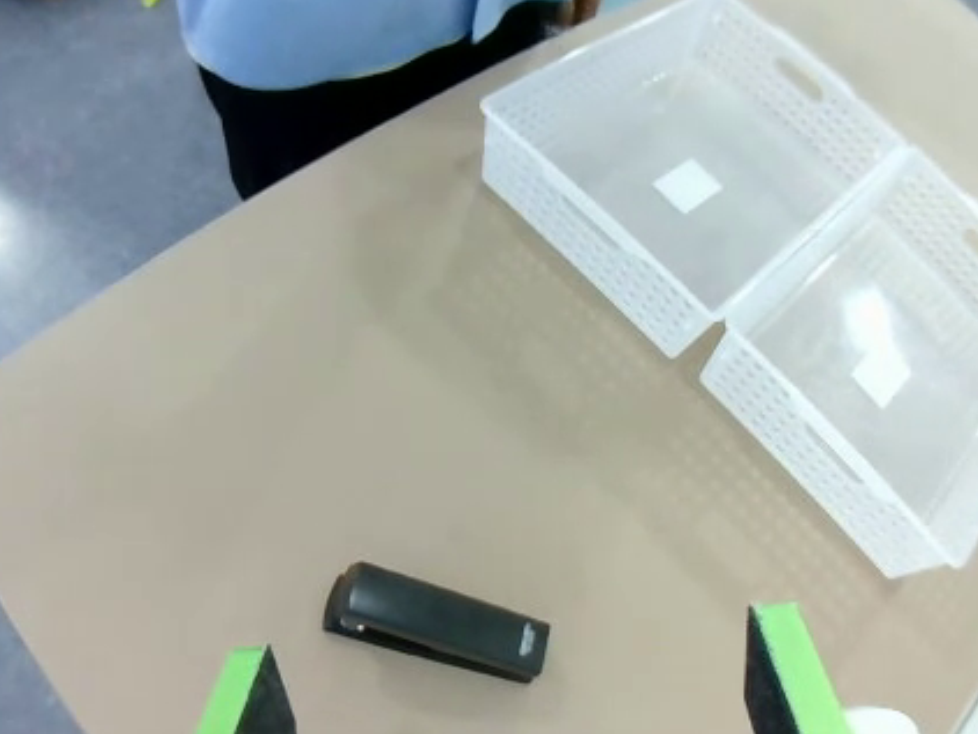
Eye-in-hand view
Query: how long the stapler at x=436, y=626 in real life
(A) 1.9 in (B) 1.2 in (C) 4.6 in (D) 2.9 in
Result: (C)
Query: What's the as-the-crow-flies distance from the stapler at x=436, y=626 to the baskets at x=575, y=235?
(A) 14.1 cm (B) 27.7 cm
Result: (B)
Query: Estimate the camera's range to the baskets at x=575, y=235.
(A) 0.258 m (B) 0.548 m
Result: (B)
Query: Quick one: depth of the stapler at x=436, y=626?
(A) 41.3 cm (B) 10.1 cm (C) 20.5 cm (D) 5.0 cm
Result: (A)
